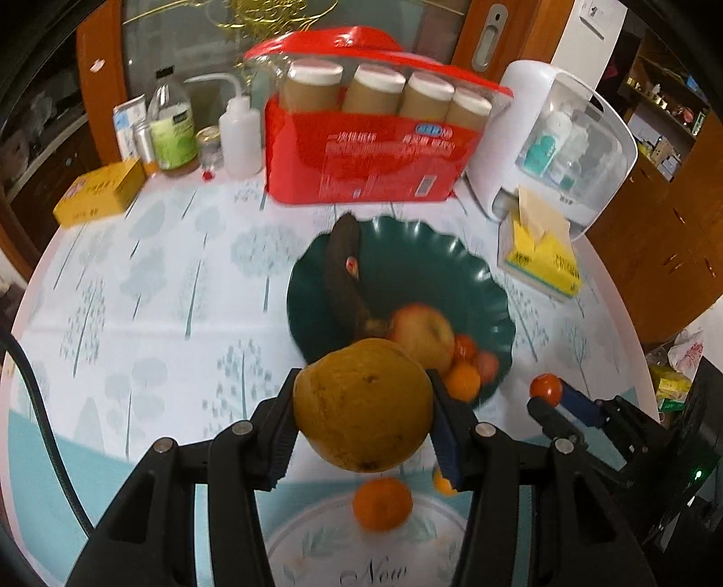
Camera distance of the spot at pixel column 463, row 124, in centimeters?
Roughly 28.0 cm.
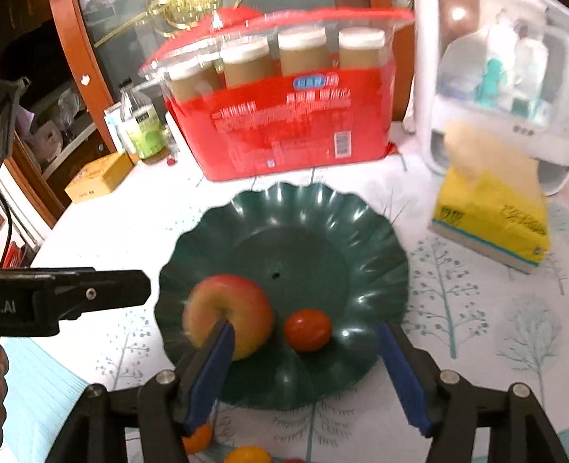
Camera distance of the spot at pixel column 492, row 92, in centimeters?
Roughly 24.9 cm.
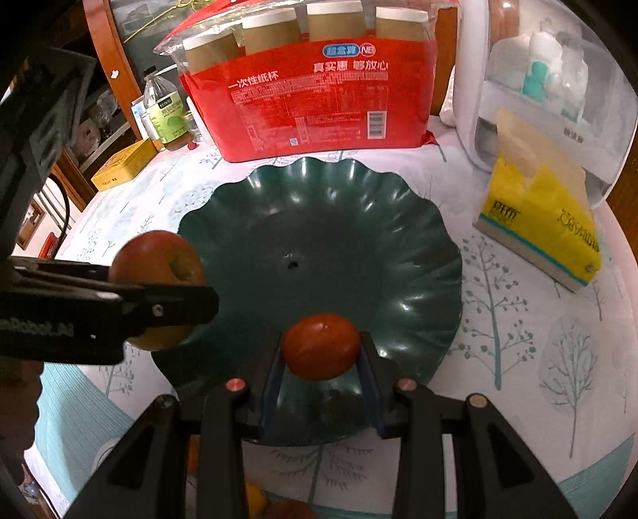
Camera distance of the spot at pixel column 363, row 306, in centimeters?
Roughly 16.3 cm.
